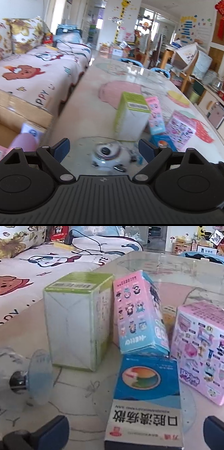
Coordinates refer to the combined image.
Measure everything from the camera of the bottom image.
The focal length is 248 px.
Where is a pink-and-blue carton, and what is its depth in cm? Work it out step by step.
Location: (138, 313)
Endpoints: (113, 315), (161, 312)
Size in pixels = sqrt((161 - 113)^2 + (315 - 312)^2) = 48 px
True size ≈ 4.3 cm
Distance from the camera = focal length * true size / size in pixels = 248 * 4.3 / 48 = 22.2 cm
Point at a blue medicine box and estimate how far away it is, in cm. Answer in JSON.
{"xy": [146, 407], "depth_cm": 15.8}
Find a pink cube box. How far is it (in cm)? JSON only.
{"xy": [215, 351], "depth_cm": 18.2}
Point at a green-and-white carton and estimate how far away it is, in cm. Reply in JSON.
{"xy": [77, 320], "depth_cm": 19.7}
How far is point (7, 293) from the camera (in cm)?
65.1
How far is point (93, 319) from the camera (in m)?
0.196
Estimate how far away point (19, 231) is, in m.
1.022
